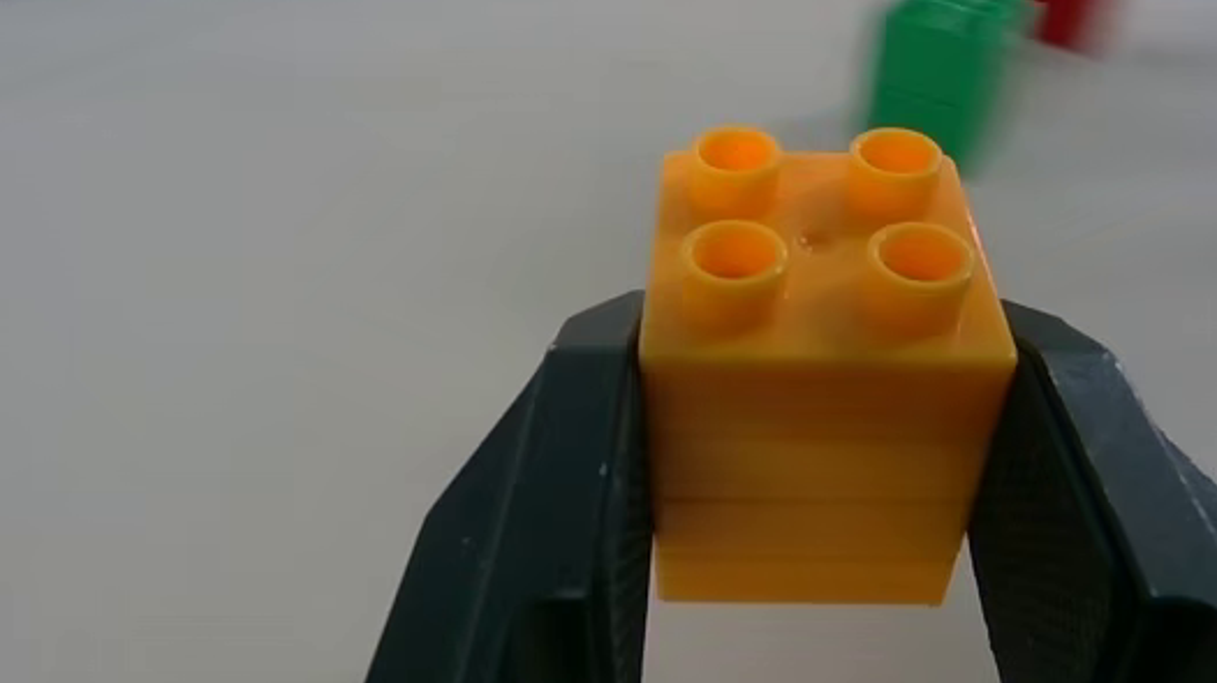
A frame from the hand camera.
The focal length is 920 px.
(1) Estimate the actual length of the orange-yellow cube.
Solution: Around 4.6cm
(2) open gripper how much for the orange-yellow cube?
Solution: Around 3.1cm
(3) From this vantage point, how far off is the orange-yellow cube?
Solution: Around 7.6cm
